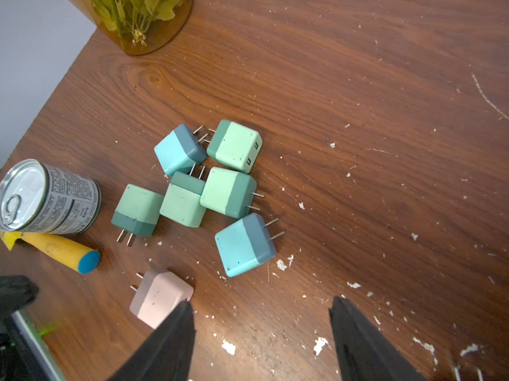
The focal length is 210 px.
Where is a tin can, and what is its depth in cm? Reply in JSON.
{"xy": [45, 200], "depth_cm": 23.0}
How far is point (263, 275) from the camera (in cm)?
21.4
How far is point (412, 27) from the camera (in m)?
0.25
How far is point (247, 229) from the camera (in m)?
0.20
